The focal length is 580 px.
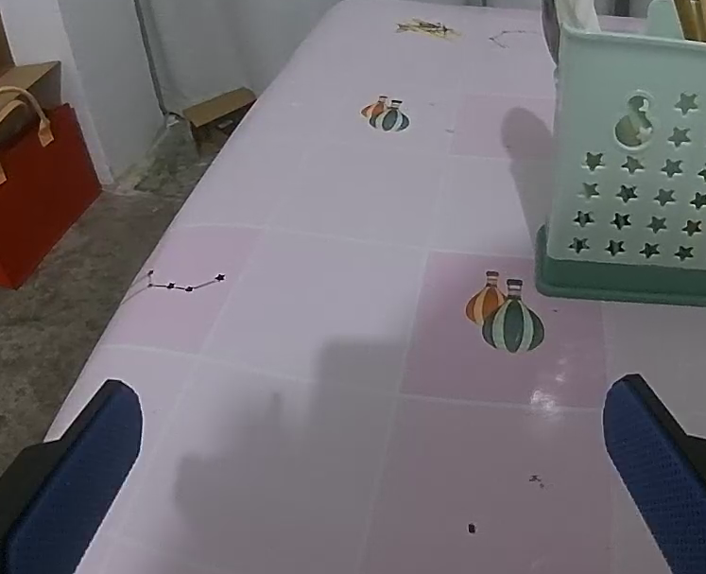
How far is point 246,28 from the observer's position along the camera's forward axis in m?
1.168

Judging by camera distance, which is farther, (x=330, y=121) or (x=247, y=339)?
(x=330, y=121)

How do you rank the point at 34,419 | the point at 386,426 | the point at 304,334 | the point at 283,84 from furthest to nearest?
the point at 34,419 > the point at 283,84 > the point at 304,334 > the point at 386,426

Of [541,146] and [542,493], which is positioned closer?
[542,493]

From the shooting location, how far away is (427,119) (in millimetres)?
433

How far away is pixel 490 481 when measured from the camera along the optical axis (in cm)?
22.5

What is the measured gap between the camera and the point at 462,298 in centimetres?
30.0

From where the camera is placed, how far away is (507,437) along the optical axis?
0.239 metres

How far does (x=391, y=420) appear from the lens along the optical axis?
0.252 meters

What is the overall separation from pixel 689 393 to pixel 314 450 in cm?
17.5

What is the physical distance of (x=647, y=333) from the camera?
10.50 inches

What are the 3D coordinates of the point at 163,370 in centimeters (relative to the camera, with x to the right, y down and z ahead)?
(-9.5, 4.3, 28.1)

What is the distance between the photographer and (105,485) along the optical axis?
0.292 ft

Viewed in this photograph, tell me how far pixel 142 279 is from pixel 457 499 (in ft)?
0.729

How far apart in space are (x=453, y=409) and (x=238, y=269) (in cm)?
15.0

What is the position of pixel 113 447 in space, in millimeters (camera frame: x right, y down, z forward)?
(-42, 29, 93)

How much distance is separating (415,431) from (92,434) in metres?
0.179

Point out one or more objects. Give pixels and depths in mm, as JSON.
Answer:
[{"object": "pink table", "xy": [296, 457], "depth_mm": 242}]
